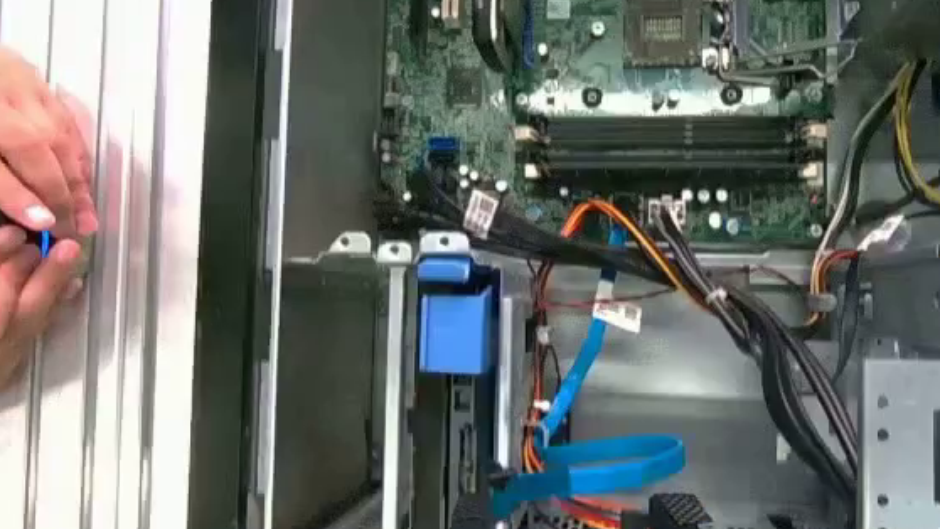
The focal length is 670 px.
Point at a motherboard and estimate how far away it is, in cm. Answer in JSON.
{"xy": [614, 29], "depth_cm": 37.2}
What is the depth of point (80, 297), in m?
0.425
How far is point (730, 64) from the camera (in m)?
0.361
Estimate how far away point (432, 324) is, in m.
0.232
